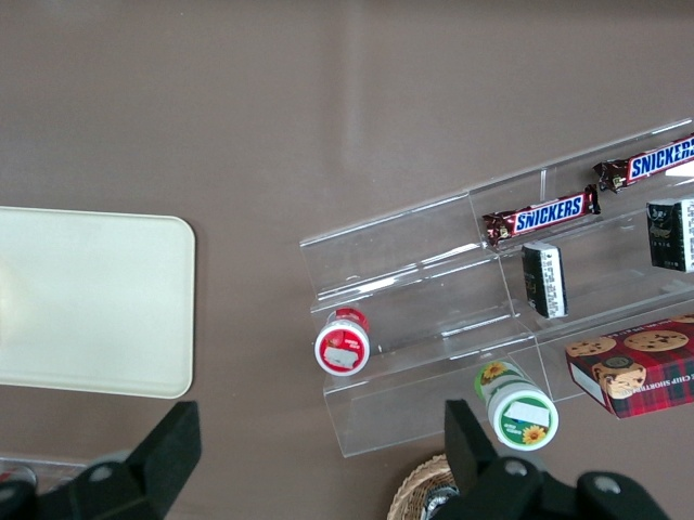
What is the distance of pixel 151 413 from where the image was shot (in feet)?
2.060

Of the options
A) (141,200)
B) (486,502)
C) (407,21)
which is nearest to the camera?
(486,502)

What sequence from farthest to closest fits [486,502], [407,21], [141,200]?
[141,200] > [407,21] > [486,502]

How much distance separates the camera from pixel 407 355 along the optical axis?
1.890 feet

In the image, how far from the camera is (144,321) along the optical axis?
0.611m

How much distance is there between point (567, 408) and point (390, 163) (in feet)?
1.334

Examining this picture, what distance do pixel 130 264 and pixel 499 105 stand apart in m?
0.541

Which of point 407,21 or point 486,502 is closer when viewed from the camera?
point 486,502

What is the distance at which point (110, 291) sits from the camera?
614 mm

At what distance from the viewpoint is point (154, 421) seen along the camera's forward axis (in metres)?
0.630

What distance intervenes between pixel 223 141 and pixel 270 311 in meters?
0.240

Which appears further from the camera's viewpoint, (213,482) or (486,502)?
(213,482)

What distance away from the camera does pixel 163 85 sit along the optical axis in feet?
1.897

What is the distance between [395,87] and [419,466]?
511 mm

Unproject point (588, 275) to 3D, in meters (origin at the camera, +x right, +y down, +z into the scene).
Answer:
(0.305, 0.025, 0.563)

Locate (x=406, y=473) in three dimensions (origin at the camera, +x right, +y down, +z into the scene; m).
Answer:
(0.074, 0.308, 0.611)

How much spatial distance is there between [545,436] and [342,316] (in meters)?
0.207

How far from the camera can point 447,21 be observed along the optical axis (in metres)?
0.545

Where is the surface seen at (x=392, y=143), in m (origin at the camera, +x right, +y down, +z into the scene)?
(0.050, -0.149, 0.564)

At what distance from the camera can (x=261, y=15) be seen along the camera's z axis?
0.558 meters

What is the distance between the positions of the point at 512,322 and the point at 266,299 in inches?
13.06

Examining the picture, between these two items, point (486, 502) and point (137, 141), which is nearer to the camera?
point (486, 502)

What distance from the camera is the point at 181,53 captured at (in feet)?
1.876
